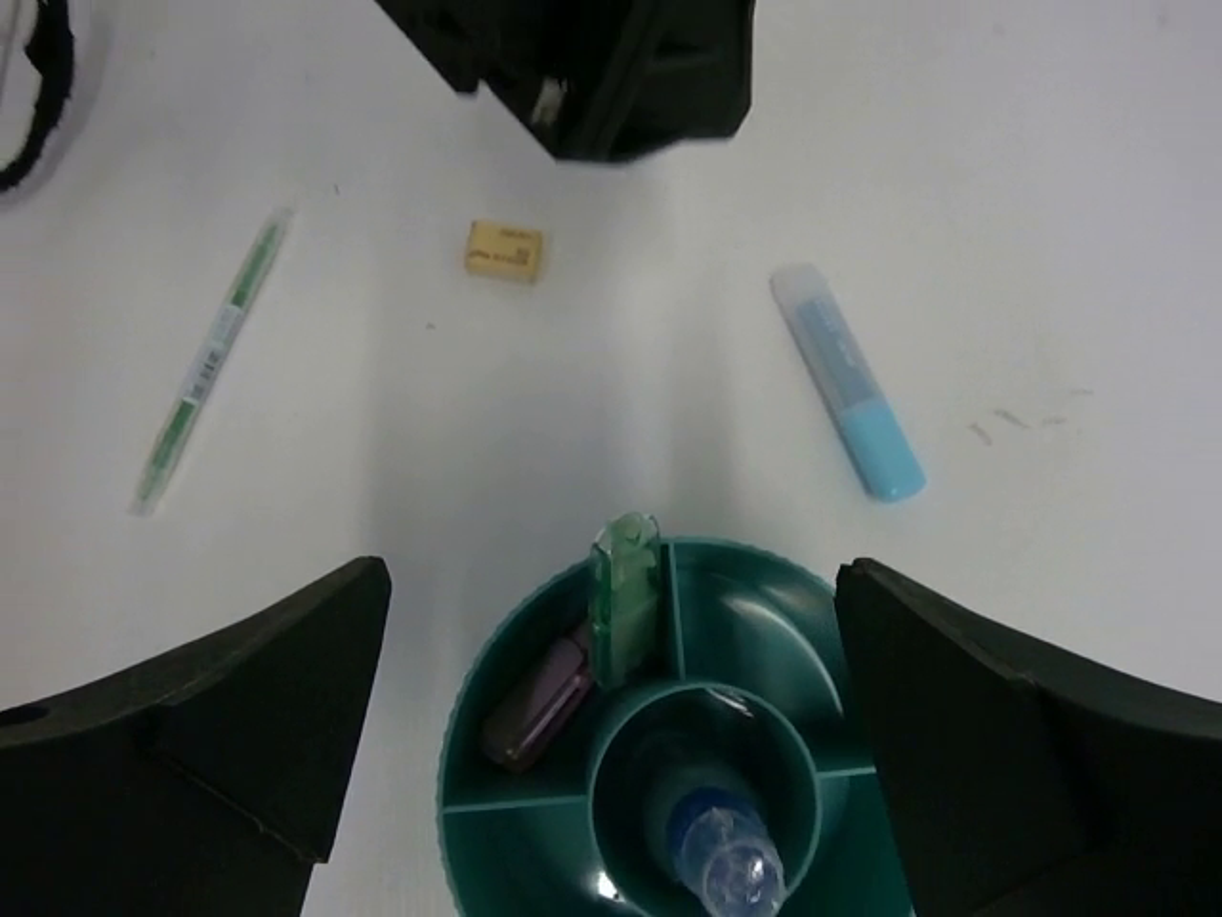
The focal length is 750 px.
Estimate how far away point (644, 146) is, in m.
0.185
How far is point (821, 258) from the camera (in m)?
0.365
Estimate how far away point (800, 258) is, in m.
0.364
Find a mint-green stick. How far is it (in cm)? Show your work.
Position in the image: (172, 440)
Opposite edges: (137, 514), (282, 208)
Apparent size = sqrt((282 - 137)^2 + (514 - 208)^2) = 339 px
Real size ≈ 15.4 cm
Distance from the camera = focal length * real size / apparent size = 750 * 15.4 / 339 = 34.1 cm
